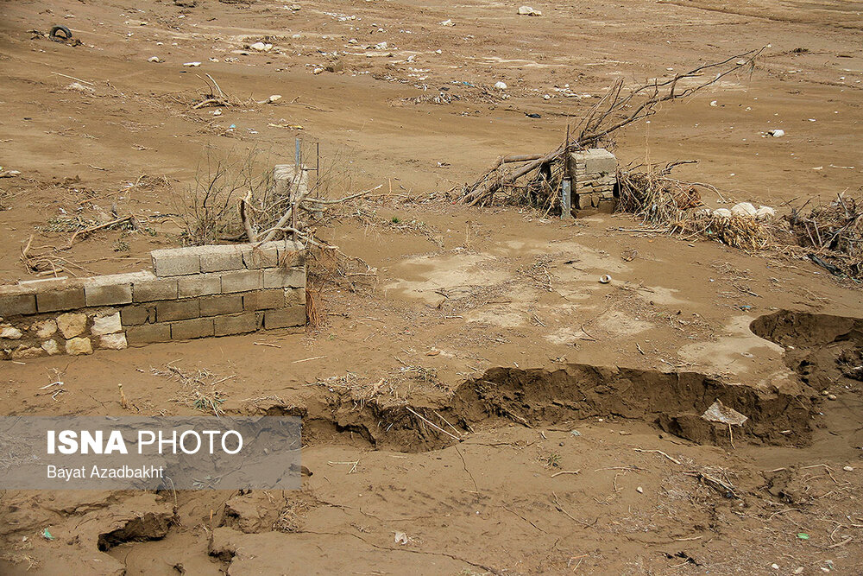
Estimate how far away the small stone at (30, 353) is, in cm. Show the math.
Opposite edges: (10, 355), (45, 351)
Real size: about 27.1 cm
Size in the image = sqrt((45 - 10)^2 + (355 - 351)^2) = 35 px
Focal length: about 710 px
Distance = focal length * real size / size in the image = 710 * 27.1 / 35 = 549.7 cm
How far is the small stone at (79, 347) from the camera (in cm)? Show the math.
Opposite edges: (65, 348), (92, 346)
Real size: about 21.3 cm
Size in the image = sqrt((92 - 65)^2 + (348 - 346)^2) = 27 px
Distance = focal length * real size / size in the image = 710 * 21.3 / 27 = 560.1 cm
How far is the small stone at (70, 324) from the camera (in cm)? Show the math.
Opposite edges: (56, 322), (87, 322)
Real size: about 23.6 cm
Size in the image = 87 - 56 = 31 px
Distance = focal length * real size / size in the image = 710 * 23.6 / 31 = 540.5 cm
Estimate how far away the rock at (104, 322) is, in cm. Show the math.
Opposite edges: (90, 328), (121, 322)
Real size: about 24.2 cm
Size in the image = sqrt((121 - 90)^2 + (328 - 322)^2) = 32 px
Distance = focal length * real size / size in the image = 710 * 24.2 / 32 = 536.9 cm
